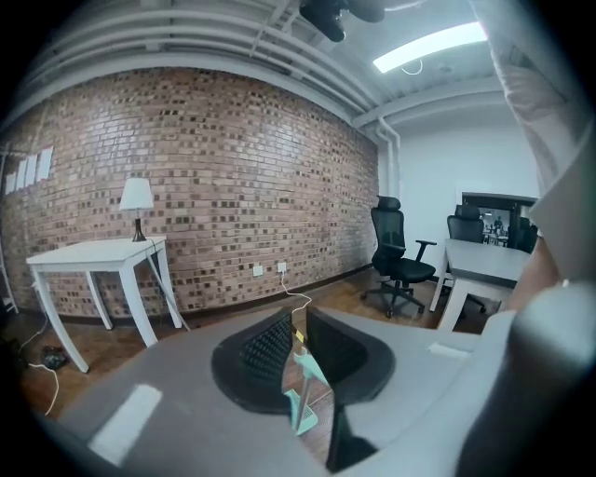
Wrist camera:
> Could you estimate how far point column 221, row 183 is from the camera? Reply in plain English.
The camera is separated from point column 221, row 183 by 1026 millimetres.
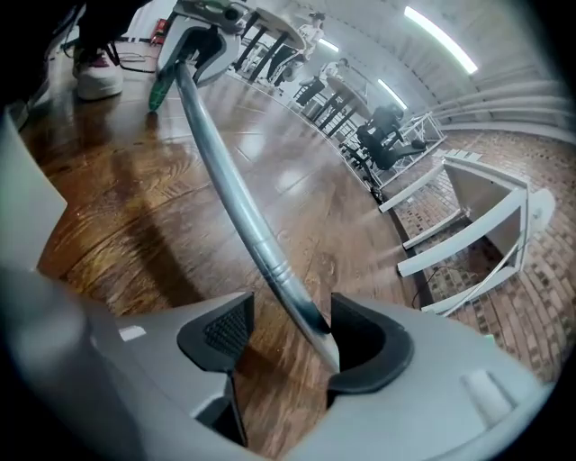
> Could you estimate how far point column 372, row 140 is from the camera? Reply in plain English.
The camera is separated from point column 372, row 140 by 1460 millimetres.
